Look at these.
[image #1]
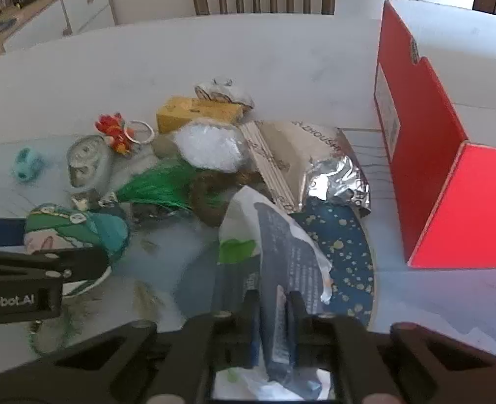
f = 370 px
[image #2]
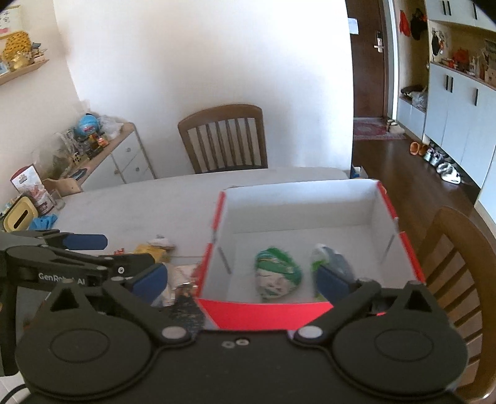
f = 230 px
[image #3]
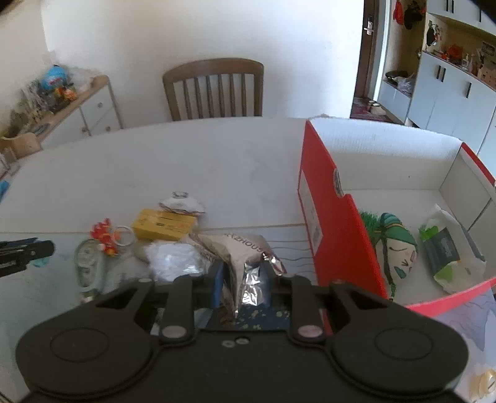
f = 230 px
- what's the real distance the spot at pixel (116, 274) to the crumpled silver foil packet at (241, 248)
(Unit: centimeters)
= 17.8
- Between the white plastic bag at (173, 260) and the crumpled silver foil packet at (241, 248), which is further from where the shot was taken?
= white plastic bag
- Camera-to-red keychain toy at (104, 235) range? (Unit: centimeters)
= 24.0
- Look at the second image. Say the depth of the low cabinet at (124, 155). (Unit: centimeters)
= 113.1
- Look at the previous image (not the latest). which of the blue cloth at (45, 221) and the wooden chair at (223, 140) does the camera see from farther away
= wooden chair
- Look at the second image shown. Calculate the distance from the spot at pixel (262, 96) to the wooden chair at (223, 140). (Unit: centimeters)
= 32.1
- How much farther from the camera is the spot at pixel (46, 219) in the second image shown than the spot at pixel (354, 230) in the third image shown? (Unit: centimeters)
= 49.0
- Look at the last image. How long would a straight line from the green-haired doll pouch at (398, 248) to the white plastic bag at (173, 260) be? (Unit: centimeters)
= 21.5
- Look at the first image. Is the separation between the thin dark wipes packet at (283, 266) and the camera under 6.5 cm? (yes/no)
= no
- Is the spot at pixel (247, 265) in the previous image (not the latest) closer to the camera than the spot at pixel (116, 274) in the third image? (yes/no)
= no
